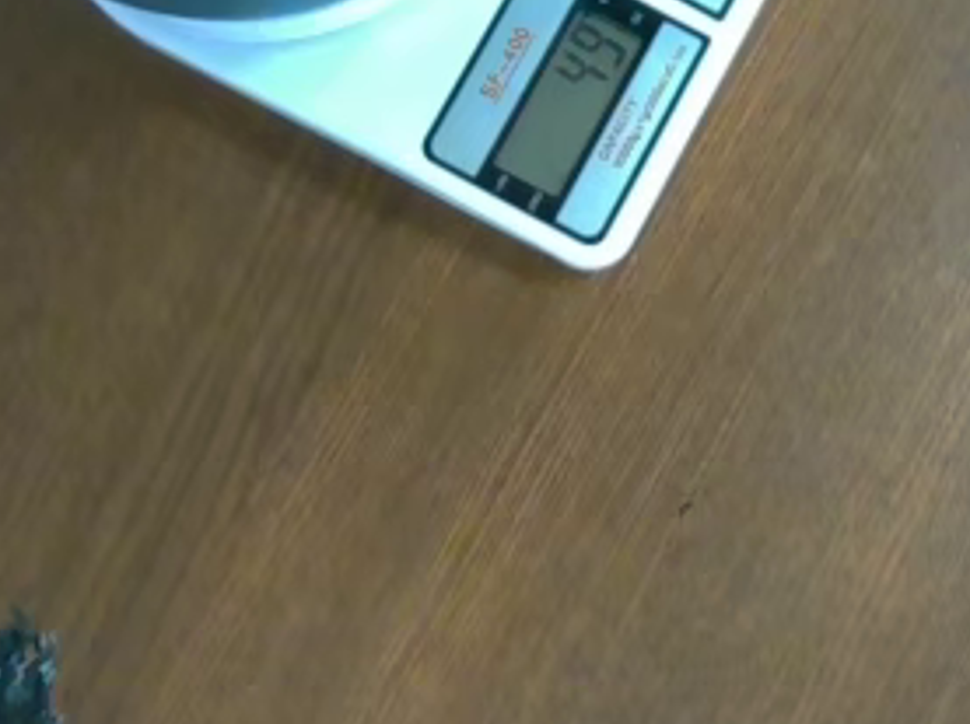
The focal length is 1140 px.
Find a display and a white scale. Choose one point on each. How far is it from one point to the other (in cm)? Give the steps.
Display: at (590, 64), depth ≈ 31.7 cm
White scale: at (513, 75), depth ≈ 31.5 cm
Difference across the image ≈ 2.2 cm
Depth difference = 31.7 - 31.5 = 0.2 cm
Total distance = √(difference across the image² + depth difference²) = √(2.2² + 0.2²) = 2.2 cm
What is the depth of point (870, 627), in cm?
30.7
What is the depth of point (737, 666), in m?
0.306
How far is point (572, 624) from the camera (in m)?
0.310
